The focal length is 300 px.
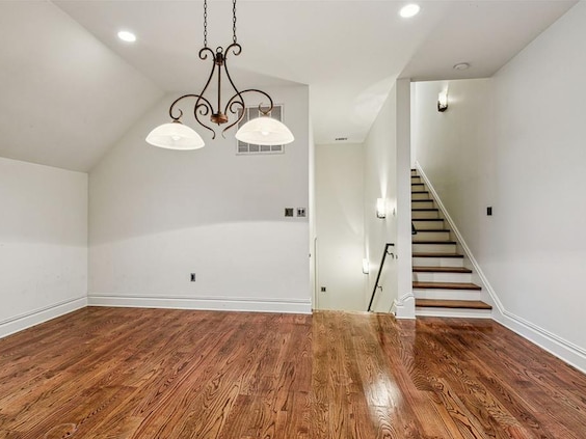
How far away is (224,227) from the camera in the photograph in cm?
397

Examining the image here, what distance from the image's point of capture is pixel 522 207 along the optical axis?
10.4ft

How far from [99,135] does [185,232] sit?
5.51 ft

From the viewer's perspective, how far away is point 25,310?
10.4ft

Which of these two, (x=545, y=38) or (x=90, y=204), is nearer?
(x=545, y=38)

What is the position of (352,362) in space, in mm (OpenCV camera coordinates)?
(497, 1212, 2522)

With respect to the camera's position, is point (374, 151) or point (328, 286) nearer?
point (374, 151)

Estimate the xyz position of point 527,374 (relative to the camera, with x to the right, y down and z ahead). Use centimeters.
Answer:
(183, 121, 241)

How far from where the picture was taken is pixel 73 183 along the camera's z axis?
12.7 feet

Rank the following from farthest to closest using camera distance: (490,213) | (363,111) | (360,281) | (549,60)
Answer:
(360,281)
(363,111)
(490,213)
(549,60)

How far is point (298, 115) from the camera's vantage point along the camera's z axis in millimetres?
3902

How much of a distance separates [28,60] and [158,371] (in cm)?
288

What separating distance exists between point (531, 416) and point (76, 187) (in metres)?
5.16

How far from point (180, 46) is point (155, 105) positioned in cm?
140

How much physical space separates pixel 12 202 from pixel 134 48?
213 centimetres

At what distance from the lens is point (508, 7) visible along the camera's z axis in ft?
8.30

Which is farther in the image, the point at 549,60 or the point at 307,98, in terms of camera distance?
the point at 307,98

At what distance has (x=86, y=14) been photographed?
7.90 feet

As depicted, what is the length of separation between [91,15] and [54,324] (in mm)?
3300

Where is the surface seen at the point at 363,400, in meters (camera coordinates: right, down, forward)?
(0.46, 1.21, 1.99)

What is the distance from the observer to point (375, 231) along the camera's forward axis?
543cm

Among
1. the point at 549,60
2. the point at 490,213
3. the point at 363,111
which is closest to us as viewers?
the point at 549,60

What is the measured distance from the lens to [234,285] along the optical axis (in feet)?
13.0
